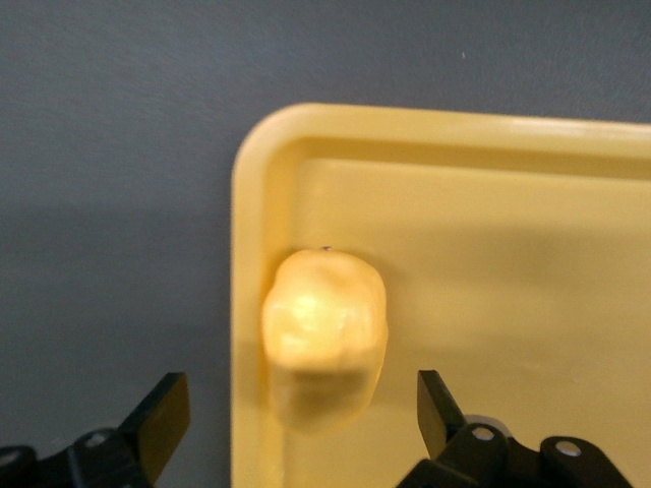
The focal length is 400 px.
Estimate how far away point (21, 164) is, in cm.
21.4
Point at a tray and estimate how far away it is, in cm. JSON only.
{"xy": [488, 254], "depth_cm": 21.2}
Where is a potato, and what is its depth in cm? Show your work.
Pixel: (326, 330)
Edges: (324, 250), (324, 427)
Apparent size = 427 - 250 = 177 px
Real size ≈ 8.8 cm
Depth = focal length × real size / apparent size = 400 × 8.8 / 177 = 19.9 cm
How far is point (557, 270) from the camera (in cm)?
21.2
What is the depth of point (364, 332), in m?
0.18
